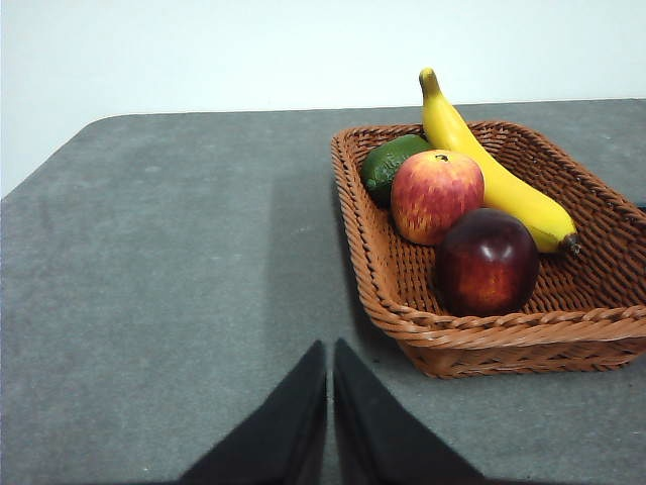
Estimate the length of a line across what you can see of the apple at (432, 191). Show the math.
Physical span ≈ 7.4 cm
Edge pixels: (395, 225), (471, 158)
Span in pixels = √((471 − 395)² + (225 − 158)²) = 101 px
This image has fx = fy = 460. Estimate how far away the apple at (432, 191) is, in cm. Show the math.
Depth = focal length × physical span ÷ span in pixels = 460 × 7.4 ÷ 101 = 33.7 cm
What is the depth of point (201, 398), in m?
0.25
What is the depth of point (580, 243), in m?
0.33
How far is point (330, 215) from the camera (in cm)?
42.4
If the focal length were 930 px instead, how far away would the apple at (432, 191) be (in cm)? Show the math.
Depth = focal length × physical span ÷ span in pixels = 930 × 7.4 ÷ 101 = 68.1 cm
